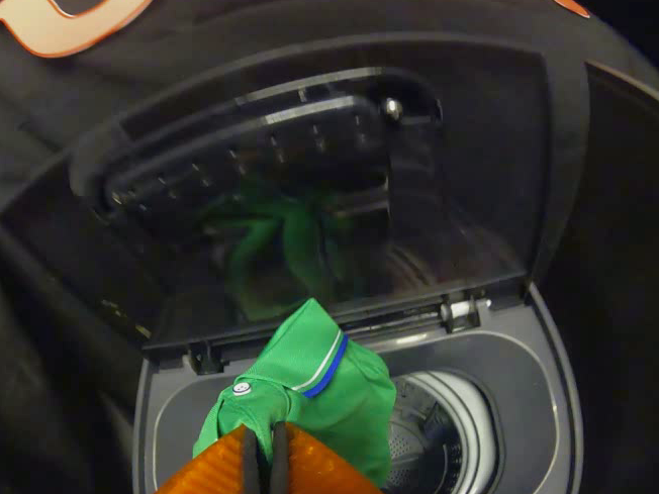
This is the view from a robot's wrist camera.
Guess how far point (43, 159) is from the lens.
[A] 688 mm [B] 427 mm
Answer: [B] 427 mm
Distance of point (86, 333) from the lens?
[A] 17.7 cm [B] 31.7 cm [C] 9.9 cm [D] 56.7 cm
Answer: [D] 56.7 cm
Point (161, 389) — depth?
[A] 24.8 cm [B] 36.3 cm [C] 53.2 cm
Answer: [A] 24.8 cm
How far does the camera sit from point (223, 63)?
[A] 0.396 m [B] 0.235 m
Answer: [A] 0.396 m
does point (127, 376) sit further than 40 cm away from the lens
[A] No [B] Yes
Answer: [B] Yes
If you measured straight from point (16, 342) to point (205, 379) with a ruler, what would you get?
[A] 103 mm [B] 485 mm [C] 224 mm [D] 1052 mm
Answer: [B] 485 mm
